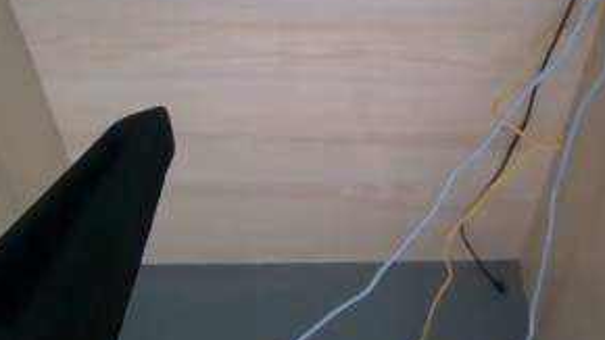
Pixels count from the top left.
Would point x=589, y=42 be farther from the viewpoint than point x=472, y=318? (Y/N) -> N.
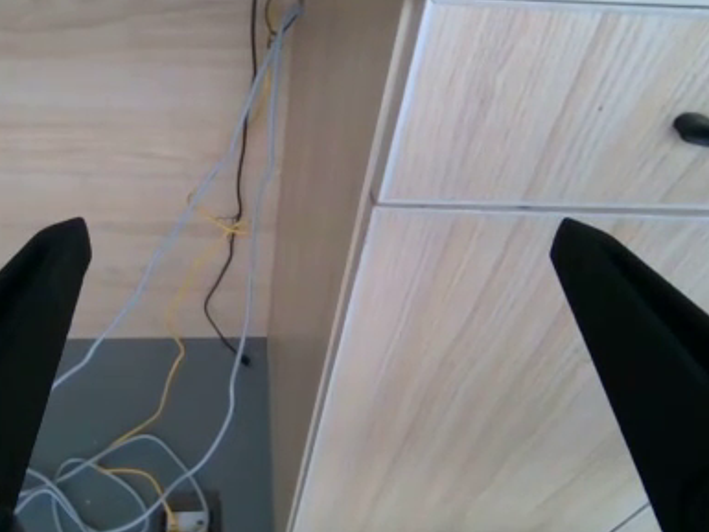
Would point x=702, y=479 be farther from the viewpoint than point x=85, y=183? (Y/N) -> N.
